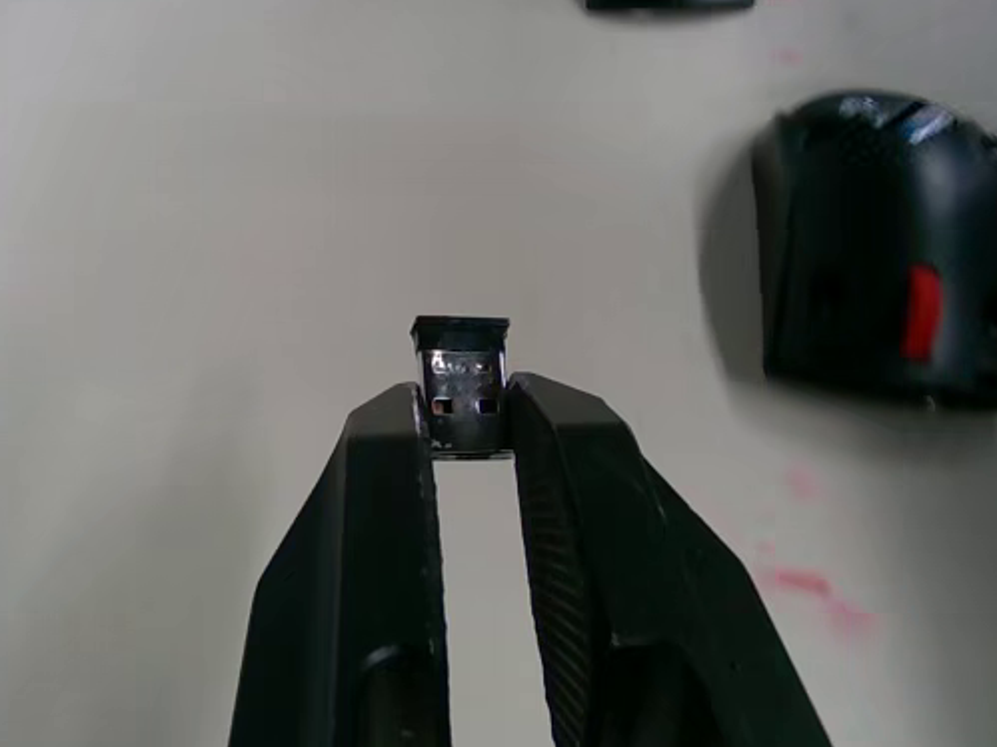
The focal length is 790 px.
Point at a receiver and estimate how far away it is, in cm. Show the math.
Location: (458, 388)
Endpoints: (460, 316), (460, 456)
Span in the image = 456 - 316 = 140 px
True span ~ 1.8 cm
Depth = focal length * true span / span in the image = 790 * 1.8 / 140 = 10.2 cm
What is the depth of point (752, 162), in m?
0.224
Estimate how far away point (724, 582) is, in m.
0.064
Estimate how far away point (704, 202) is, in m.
0.218
